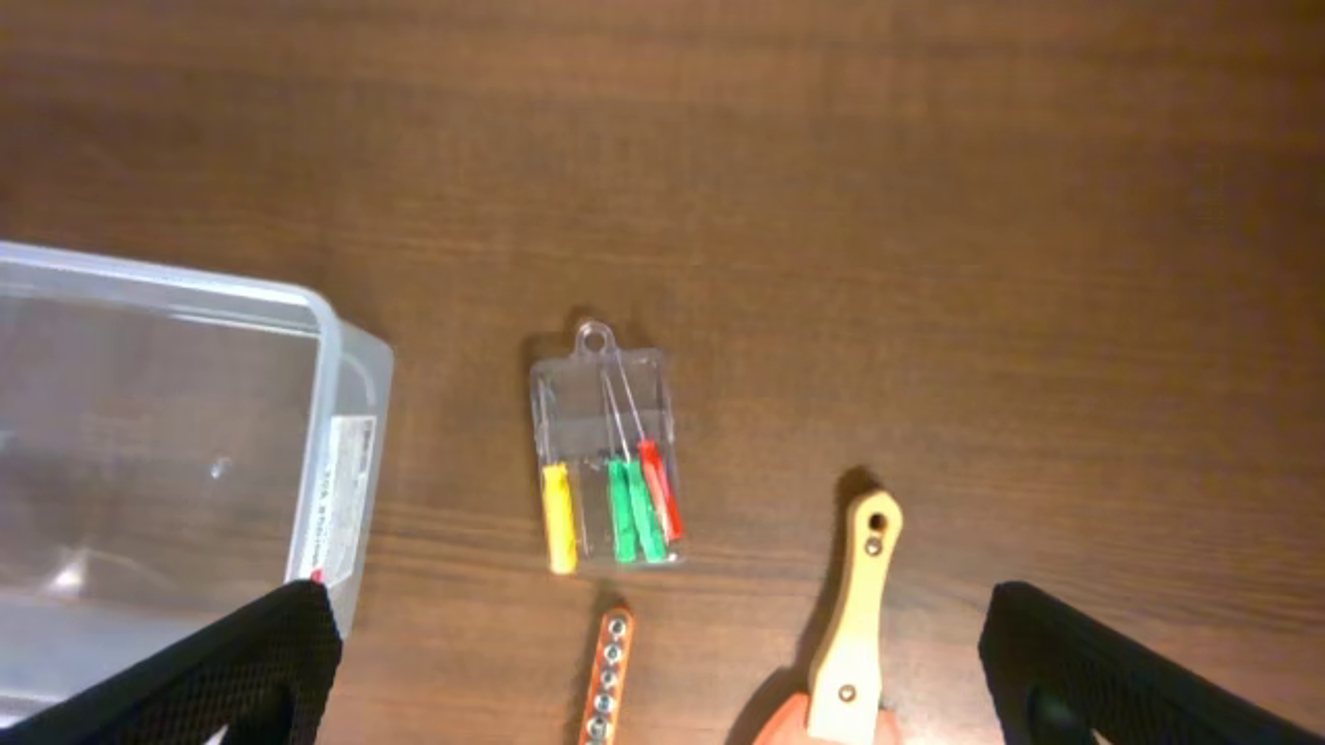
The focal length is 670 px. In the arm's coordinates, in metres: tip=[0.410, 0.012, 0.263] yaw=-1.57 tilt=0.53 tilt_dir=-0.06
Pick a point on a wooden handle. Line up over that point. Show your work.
Wooden handle: at (843, 669)
Where the gripper would land: (642, 485)
Error right in the image ≈ 0.104 m
Error up in the image ≈ -0.094 m
Image right, in the arm's axes = (cos(yaw), sin(yaw)) = (cos(-1.57), sin(-1.57)) = (0.001, -1.000)
Image up, in the arm's axes = (-sin(yaw), cos(yaw)) = (1.000, 0.001)
Move = error right · image right + error up · image up = 0.104 · (0.001, -1.000) + (-0.094) · (1.000, 0.001) = (-0.094, -0.104) m
Goal = tip + move = (0.410, 0.012) + (-0.094, -0.104) = (0.316, -0.092) m
Length of the move = √((-0.094)² + (-0.104)²) = 0.140 m
Lined up already (within 0.02 m)? 0.140 ≥ 0.02, so no
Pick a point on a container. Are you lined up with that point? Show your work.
Container: at (195, 390)
Where the gripper would land: (642, 485)
Error right in the image ≈ -0.246 m
Error up in the image ≈ 0.050 m
Image right, in the arm's axes = (cos(yaw), sin(yaw)) = (cos(-1.57), sin(-1.57)) = (0.001, -1.000)
Image up, in the arm's axes = (-sin(yaw), cos(yaw)) = (1.000, 0.001)
Move = error right · image right + error up · image up = -0.246 · (0.001, -1.000) + 0.050 · (1.000, 0.001) = (0.050, 0.246) m
Goal = tip + move = (0.410, 0.012) + (0.050, 0.246) = (0.460, 0.258) m
Length of the move = √(0.050² + 0.246²) = 0.251 m
Lined up (within 0.02 m)? 0.251 ≥ 0.02, so no
